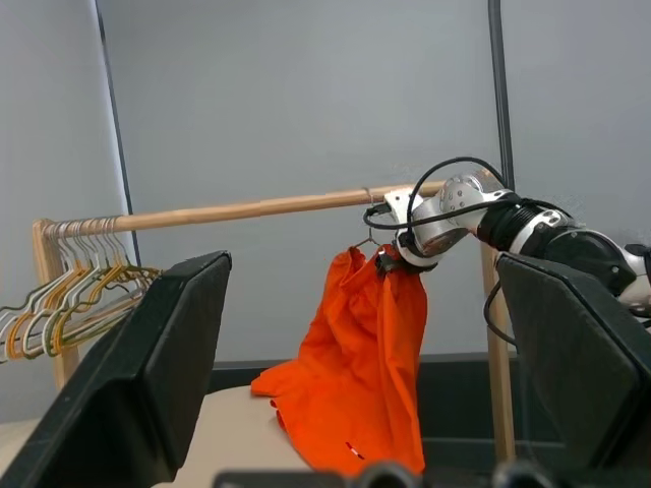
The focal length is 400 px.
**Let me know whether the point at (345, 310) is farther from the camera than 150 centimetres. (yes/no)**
No.

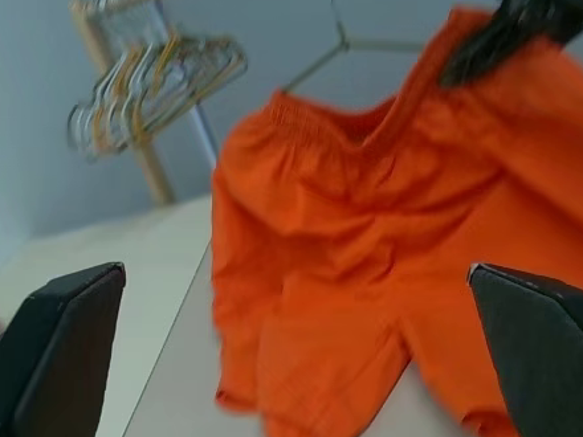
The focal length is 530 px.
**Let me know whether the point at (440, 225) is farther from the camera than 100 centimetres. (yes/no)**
No.

